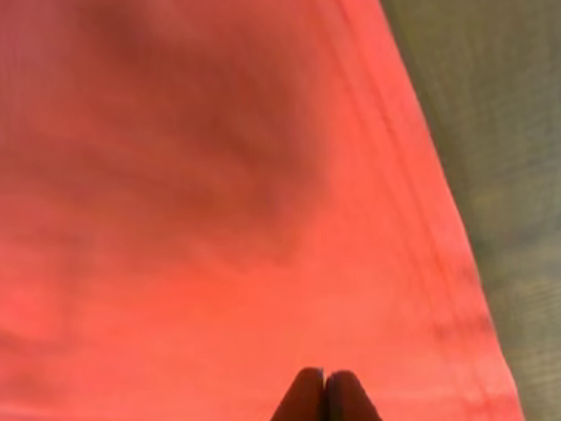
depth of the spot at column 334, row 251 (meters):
0.138
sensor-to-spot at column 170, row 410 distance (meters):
0.179
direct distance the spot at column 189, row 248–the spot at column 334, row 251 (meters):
0.046
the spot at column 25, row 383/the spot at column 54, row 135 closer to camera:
spot at column 54, row 135
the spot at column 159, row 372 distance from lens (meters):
0.175
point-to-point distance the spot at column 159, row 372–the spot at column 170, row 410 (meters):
0.016
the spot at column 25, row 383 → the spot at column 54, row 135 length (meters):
0.103
